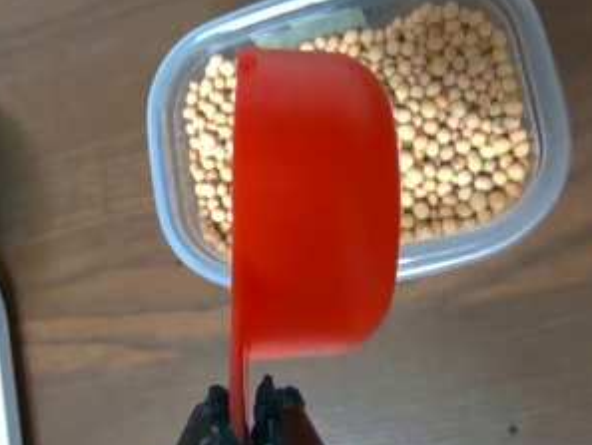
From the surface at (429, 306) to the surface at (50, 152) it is 22.9 centimeters.
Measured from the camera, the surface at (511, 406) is 29.3 centimeters away.
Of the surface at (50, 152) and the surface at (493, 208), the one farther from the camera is the surface at (50, 152).
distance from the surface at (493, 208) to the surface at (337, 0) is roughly 10.1 centimeters
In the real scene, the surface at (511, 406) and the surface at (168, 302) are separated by 17.2 centimeters, point to point.
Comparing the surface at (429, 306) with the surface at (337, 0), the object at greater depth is the surface at (429, 306).
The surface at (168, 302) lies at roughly 34.0 centimeters from the camera.
